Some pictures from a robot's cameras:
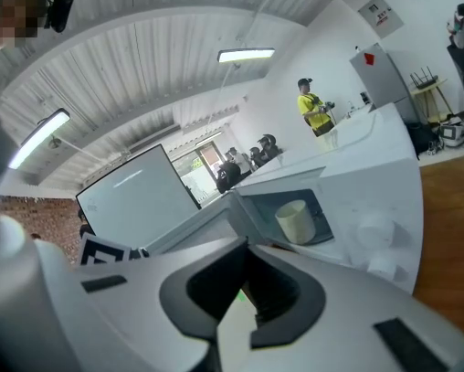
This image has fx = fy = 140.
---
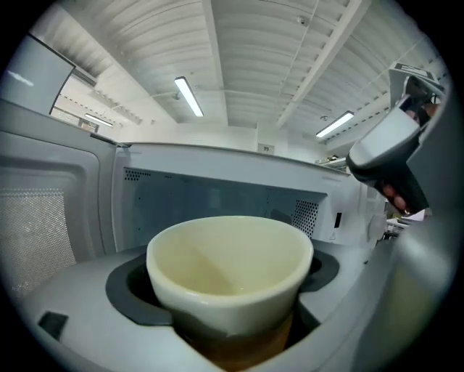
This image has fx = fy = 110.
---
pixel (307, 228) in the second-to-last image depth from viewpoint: 29cm
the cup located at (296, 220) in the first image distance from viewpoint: 29cm
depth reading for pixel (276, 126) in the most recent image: 293cm
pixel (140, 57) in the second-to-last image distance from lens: 119cm
